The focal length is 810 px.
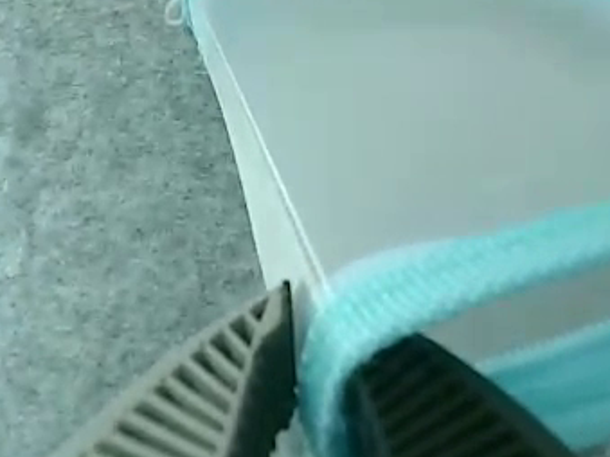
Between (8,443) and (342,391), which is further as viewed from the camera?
(8,443)

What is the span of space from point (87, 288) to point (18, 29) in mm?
115

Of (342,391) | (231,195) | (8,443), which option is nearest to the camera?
(342,391)

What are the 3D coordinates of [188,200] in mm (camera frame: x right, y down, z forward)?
(-36, -9, 258)

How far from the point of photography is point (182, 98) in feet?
0.923

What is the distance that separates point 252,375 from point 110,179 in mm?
169

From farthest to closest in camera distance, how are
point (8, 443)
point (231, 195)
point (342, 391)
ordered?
1. point (231, 195)
2. point (8, 443)
3. point (342, 391)

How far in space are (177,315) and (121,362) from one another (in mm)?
19

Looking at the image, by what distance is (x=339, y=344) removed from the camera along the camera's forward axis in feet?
0.367

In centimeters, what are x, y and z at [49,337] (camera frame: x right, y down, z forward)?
(-7.1, 3.0, 23.7)

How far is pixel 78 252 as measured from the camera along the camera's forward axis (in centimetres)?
25.1

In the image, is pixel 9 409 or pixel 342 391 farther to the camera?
pixel 9 409

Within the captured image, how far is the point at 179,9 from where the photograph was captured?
1.000ft

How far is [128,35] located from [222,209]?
0.086 meters

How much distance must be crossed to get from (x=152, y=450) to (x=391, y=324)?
0.113 ft

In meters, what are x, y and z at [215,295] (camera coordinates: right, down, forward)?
(-0.026, 0.019, 0.239)

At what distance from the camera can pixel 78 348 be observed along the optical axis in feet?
0.770

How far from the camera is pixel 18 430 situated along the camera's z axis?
22.4 centimetres

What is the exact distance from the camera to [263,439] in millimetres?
107

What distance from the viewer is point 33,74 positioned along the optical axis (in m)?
0.291

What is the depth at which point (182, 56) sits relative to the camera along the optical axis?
292mm
